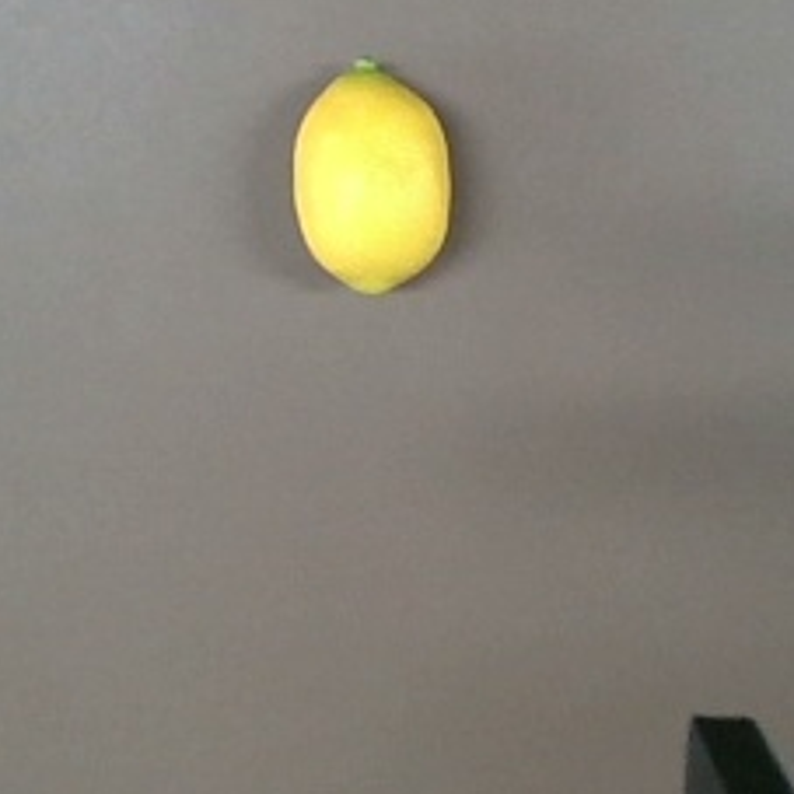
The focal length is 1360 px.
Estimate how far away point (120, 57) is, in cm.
57.2
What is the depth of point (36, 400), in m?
0.587
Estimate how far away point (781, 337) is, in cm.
58.8
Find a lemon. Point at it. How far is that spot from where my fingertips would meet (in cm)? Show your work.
Where the fingertips would meet: pixel (289, 782), depth ≈ 16.4 cm
Lemon: pixel (369, 148), depth ≈ 52.0 cm
Ahead = object depth - fingertip depth = 52.0 - 16.4 = 35.6 cm
Right of the fingertips ≈ 0.8 cm
Down from the fingertips ≈ -10.9 cm
Total distance = √(ahead² + right² + down²) = √(35.6² + 0.8² + (-10.9)²) = 37.2 cm
